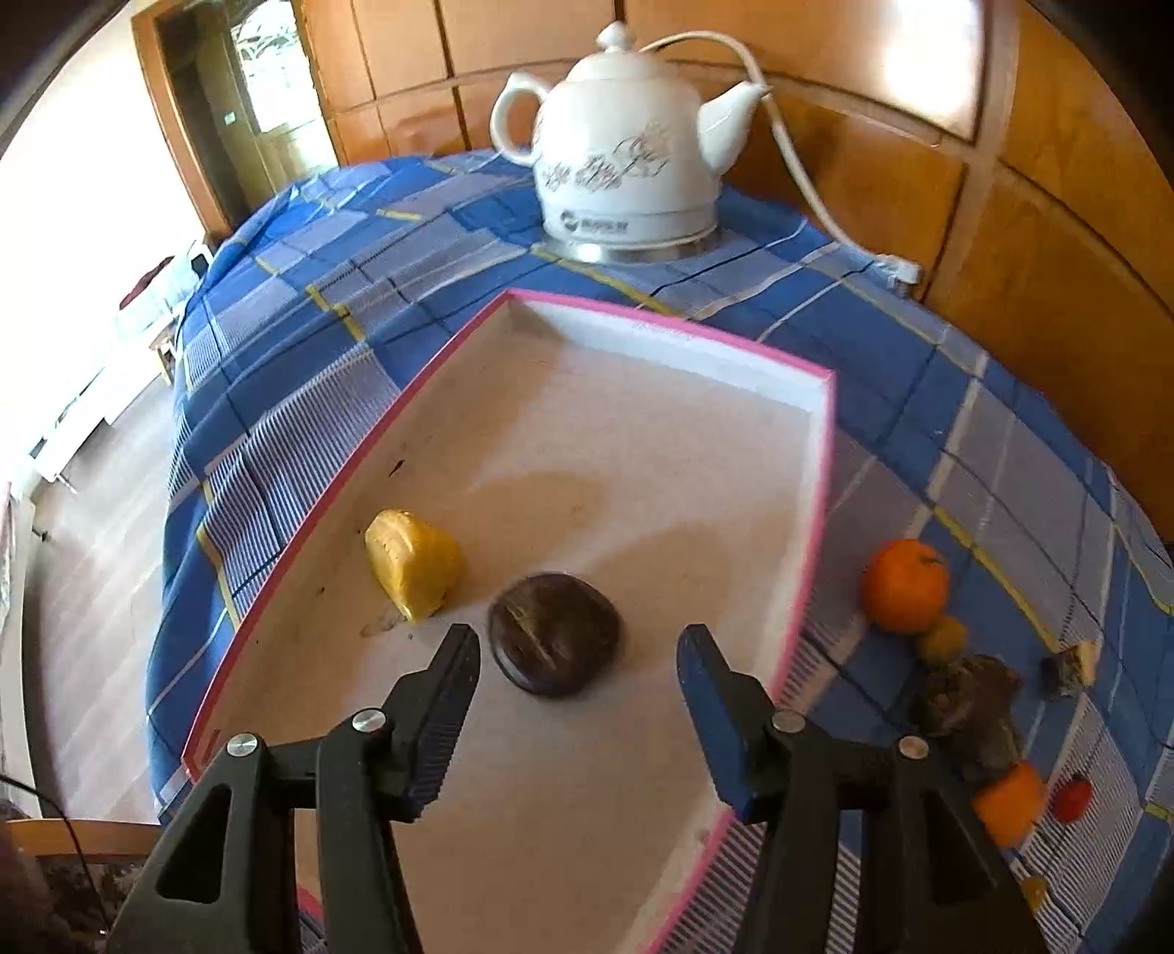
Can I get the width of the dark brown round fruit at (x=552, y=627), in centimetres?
4.2 cm
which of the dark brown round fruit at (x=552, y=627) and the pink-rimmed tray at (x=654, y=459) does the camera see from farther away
The pink-rimmed tray
